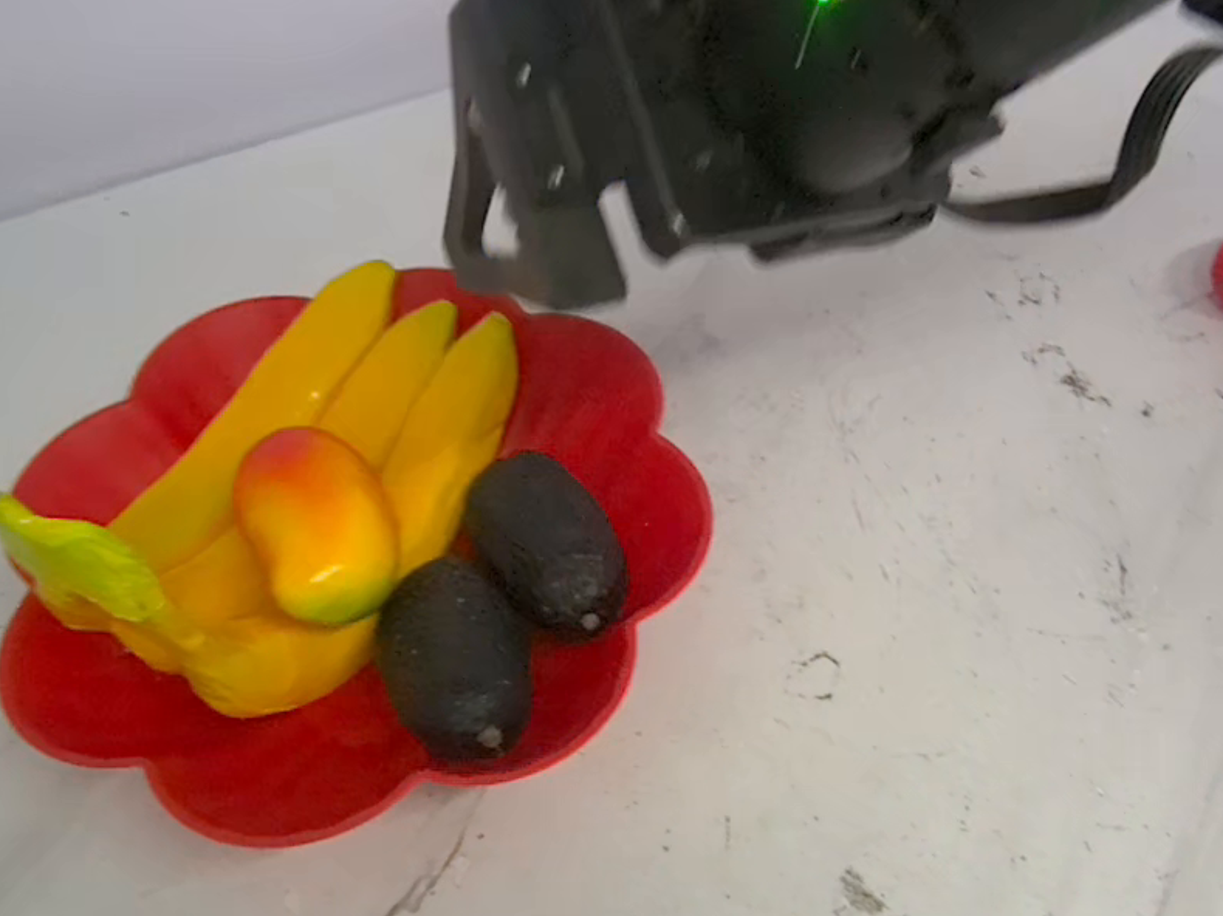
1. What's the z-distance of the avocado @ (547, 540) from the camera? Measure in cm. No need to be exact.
It's about 38 centimetres away.
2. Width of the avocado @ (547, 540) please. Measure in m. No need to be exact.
Something like 0.04 metres.
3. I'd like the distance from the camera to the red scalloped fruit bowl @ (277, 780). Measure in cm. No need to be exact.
36 centimetres or so.
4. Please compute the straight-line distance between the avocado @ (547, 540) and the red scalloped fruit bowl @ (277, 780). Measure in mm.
Roughly 119 millimetres.
